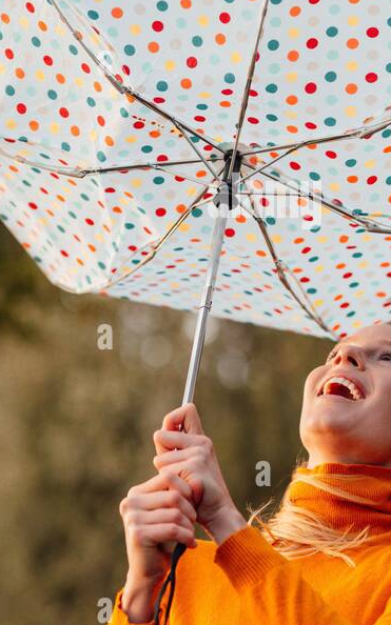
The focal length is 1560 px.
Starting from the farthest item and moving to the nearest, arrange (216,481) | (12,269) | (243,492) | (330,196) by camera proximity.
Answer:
(243,492)
(12,269)
(330,196)
(216,481)

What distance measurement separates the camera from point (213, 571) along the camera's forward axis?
3067mm

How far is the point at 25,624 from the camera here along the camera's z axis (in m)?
12.4

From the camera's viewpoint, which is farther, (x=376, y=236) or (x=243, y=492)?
(x=243, y=492)

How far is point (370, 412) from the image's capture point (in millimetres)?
3191

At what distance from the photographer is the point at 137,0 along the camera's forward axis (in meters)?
2.92

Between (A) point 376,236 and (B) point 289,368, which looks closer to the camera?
(A) point 376,236

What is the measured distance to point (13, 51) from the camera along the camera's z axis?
3.10 metres

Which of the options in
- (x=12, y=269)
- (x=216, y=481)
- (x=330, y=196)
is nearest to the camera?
(x=216, y=481)

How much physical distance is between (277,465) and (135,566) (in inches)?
336

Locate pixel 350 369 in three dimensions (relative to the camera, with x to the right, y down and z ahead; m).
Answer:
(0.32, 0.12, 3.25)

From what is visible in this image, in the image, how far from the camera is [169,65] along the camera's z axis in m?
2.94

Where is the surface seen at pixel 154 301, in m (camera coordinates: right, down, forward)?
(-0.09, -0.03, 3.61)

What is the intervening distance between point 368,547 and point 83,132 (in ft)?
3.27

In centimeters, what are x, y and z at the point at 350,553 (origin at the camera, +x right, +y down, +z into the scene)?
(30, 47, 307)

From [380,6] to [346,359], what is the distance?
79cm

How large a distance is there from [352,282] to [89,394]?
29.9ft

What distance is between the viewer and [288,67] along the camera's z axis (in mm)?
2905

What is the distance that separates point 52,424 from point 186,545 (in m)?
10.3

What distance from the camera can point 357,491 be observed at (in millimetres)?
3134

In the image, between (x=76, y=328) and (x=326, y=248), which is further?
(x=76, y=328)

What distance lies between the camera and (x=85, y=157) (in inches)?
123

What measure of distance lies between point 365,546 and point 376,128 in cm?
82
